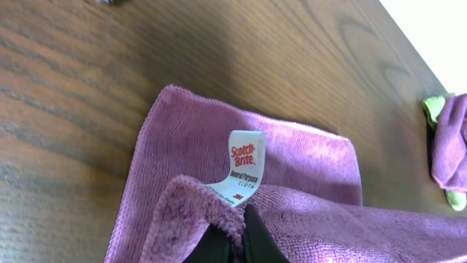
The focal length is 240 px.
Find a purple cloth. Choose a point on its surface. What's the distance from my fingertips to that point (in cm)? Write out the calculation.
Where the fingertips would meet: pixel (233, 215), depth ≈ 9.5 cm
Purple cloth: pixel (449, 150), depth ≈ 39.0 cm
Forward = object depth − fingertip depth = 39.0 − 9.5 = 29.5 cm
Right of the fingertips ≈ 35.8 cm
Down from the fingertips ≈ -0.2 cm
Distance = √(forward² + right² + down²) = √(29.5² + 35.8² + (-0.2)²) = 46.4 cm
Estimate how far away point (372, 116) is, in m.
0.309
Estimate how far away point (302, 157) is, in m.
0.214
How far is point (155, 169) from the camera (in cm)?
14.2
